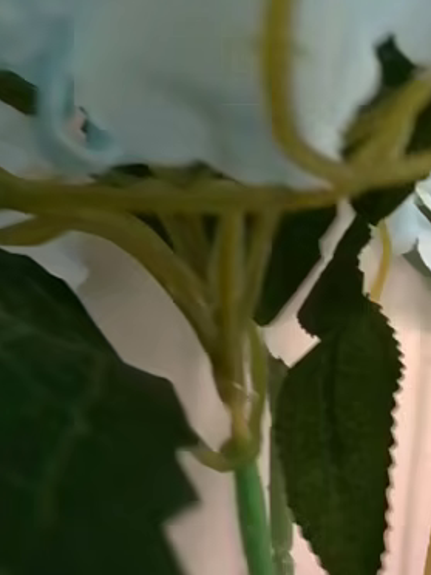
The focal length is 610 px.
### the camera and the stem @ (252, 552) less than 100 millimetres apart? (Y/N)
N

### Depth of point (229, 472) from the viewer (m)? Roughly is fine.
It's about 0.16 metres away.

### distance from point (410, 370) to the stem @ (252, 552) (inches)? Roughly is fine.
It's about 4 inches.

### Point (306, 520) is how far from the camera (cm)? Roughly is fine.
11 centimetres.

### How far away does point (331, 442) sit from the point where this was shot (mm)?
About 115 millimetres from the camera.

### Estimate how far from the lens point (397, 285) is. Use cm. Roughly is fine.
It's about 23 centimetres away.

